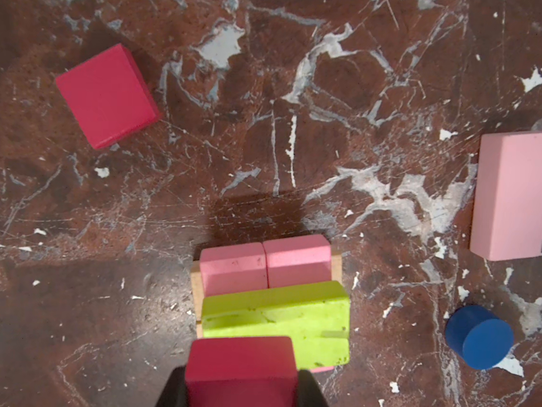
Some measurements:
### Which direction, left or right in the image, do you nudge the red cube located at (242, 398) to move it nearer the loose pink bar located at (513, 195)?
right

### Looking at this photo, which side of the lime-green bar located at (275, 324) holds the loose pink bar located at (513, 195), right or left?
right

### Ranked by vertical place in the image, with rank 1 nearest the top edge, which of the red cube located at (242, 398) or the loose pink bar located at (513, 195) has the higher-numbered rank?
the red cube

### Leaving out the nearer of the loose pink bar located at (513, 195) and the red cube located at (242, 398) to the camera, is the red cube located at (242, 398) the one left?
no

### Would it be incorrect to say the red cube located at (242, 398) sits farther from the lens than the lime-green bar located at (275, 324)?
yes

